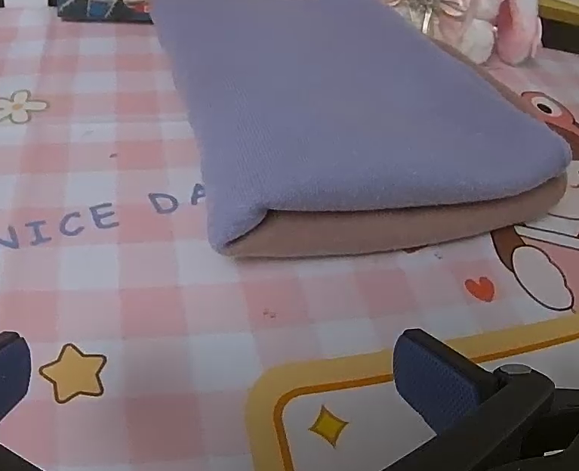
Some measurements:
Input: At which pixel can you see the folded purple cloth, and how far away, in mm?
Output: column 331, row 102, 262 mm
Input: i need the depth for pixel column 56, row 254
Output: Approximately 235 mm.
